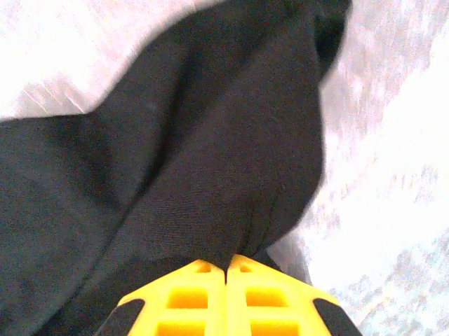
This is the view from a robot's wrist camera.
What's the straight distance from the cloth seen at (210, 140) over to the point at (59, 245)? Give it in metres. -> 0.109
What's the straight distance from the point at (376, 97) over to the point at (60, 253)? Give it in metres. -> 0.179
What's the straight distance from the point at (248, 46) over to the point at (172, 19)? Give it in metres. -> 0.038
